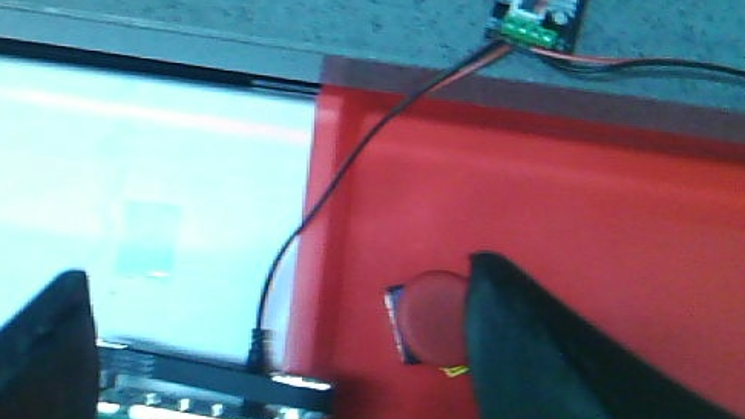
the red tray seen at (639, 224) depth (from camera) ... 38.2 cm
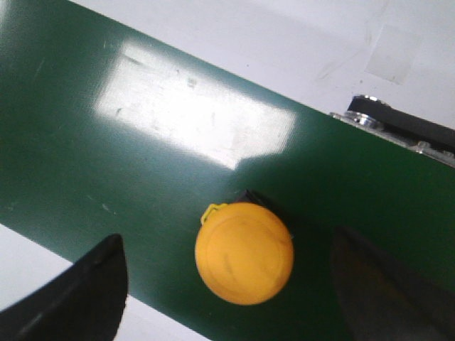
the yellow button seen at (244, 243) depth (from camera) ... 13.0 cm
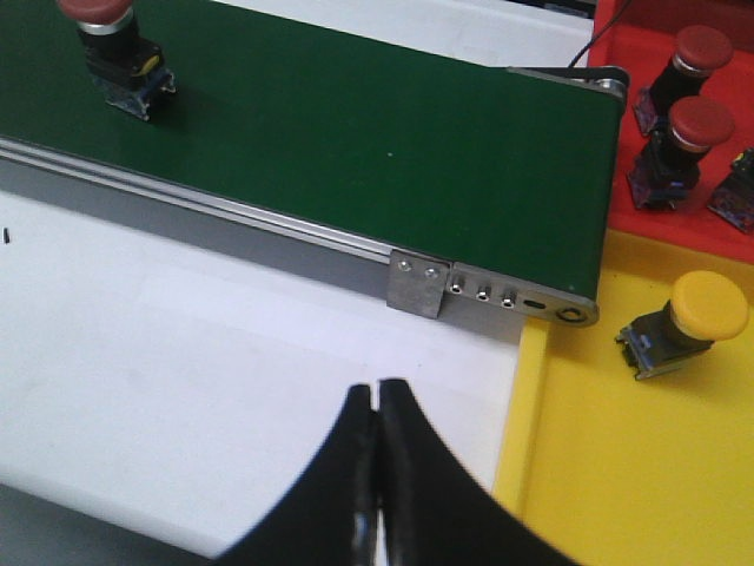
the red button seen at (702, 47) depth (from camera) ... 38.4 cm
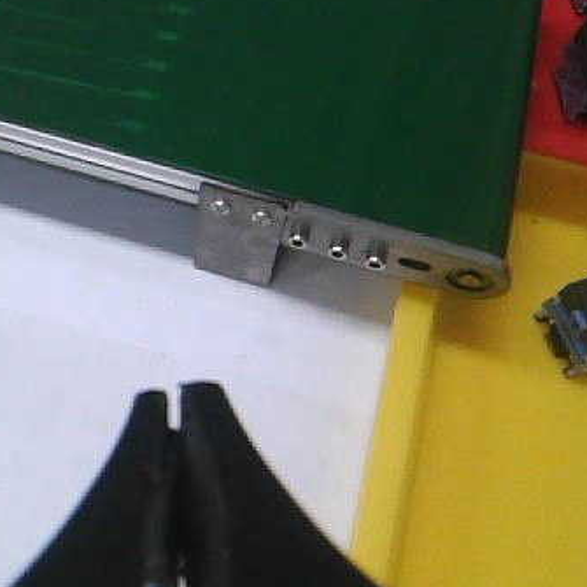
the yellow tray seen at (549, 516) depth (from camera) ... 32.7 cm
